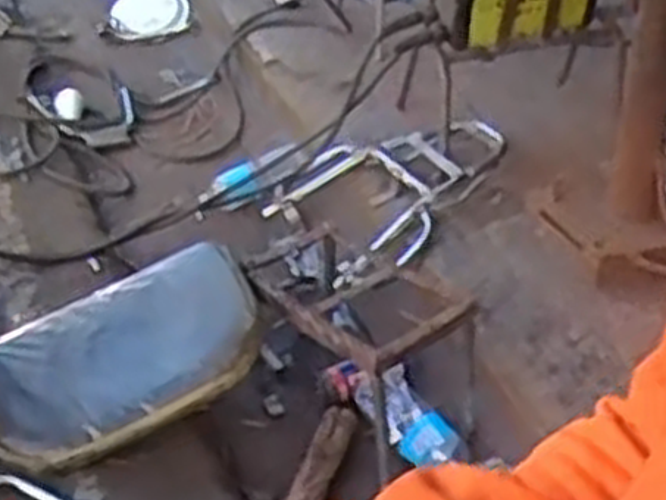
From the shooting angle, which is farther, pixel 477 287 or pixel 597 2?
pixel 597 2

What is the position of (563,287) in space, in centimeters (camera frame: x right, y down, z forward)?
(42.4, 6.9, 216.6)

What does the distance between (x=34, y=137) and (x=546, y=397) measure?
1397 mm

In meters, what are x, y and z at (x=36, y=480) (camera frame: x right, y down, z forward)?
(-0.455, 0.353, 1.773)

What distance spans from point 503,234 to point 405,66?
0.520 metres

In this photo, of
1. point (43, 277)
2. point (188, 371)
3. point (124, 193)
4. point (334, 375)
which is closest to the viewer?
point (188, 371)

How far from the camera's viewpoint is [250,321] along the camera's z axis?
186.9 cm

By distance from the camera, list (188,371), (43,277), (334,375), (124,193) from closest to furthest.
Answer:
(188,371) < (334,375) < (43,277) < (124,193)

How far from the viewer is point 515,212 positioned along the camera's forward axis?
2343mm

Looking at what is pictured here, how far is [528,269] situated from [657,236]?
0.818 ft

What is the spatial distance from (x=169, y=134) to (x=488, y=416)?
1.268 metres

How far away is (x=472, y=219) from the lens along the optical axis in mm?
2353

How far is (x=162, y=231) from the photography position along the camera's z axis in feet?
8.116

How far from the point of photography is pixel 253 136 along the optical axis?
2869 millimetres

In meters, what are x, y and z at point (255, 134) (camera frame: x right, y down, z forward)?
(-0.193, -0.286, 2.875)

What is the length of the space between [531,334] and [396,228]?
0.382m

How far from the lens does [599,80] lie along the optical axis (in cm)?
284.9

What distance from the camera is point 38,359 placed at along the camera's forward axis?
76.22 inches

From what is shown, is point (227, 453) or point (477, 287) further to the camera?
point (477, 287)

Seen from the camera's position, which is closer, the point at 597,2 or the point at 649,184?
the point at 649,184

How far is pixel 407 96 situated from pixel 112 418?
3.799 feet

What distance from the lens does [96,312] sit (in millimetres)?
1967

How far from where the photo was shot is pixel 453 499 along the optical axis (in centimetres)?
36.0
